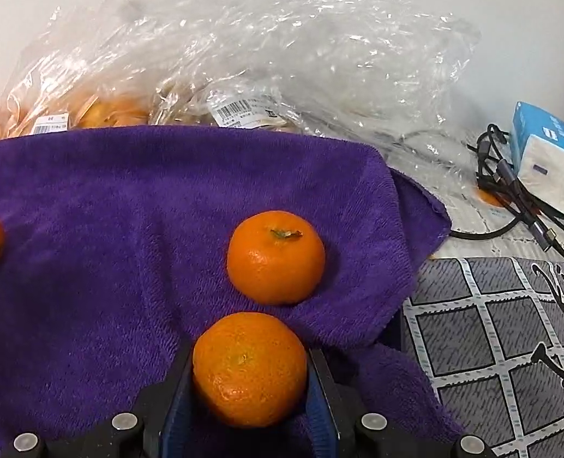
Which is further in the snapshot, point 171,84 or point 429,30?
point 171,84

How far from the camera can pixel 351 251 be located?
6.12 inches

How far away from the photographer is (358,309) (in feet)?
0.405

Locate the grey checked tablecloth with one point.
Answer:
(543, 347)

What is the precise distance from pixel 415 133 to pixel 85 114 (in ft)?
0.927

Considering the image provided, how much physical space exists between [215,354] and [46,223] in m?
0.163

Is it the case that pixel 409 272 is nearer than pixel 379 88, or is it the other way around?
pixel 409 272

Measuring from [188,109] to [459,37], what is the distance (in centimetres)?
23.5

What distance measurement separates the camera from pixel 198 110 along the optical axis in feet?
0.731

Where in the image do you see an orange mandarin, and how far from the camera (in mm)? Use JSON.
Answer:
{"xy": [249, 376], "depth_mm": 93}

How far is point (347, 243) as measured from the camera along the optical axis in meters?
0.163

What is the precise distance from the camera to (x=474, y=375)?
127 mm

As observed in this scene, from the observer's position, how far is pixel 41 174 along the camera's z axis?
214mm

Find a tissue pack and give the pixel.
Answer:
[553, 163]

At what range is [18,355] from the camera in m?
0.115

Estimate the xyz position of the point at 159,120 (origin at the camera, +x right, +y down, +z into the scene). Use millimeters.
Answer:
(-92, -86, 237)

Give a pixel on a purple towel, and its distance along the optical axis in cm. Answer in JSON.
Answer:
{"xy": [112, 184], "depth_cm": 21.0}

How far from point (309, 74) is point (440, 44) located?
0.387ft

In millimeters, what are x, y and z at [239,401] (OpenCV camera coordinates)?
(-12, 51, 90)

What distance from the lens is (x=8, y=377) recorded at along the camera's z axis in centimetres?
10.5

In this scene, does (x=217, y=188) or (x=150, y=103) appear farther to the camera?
(x=150, y=103)
